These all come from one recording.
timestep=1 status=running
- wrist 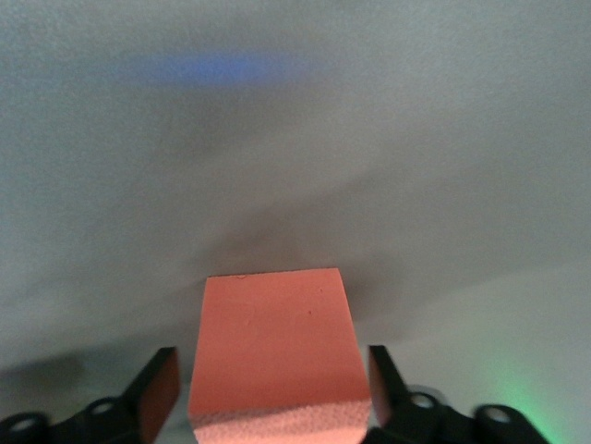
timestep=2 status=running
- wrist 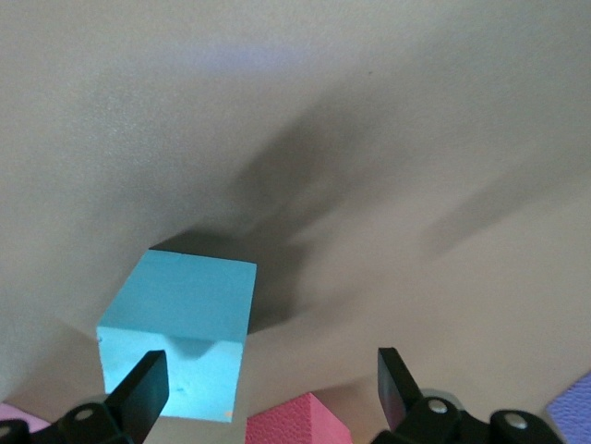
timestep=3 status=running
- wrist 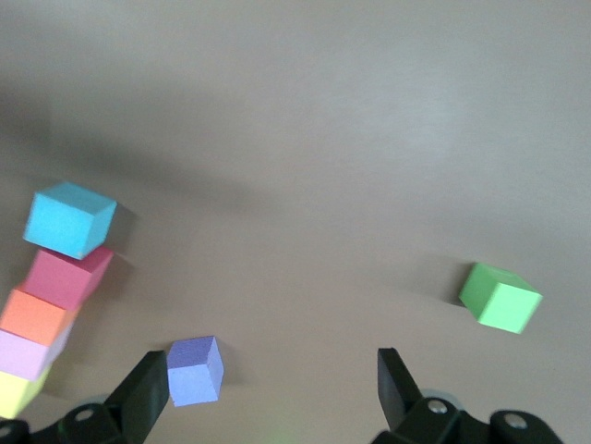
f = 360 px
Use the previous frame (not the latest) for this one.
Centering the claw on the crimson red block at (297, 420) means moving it 1 cm to the right and 9 cm down.
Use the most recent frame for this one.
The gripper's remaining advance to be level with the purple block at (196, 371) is 28 cm.
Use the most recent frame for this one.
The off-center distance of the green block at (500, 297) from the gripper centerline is 27 cm to the right.
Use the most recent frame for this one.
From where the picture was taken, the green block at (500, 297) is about 44 cm away.
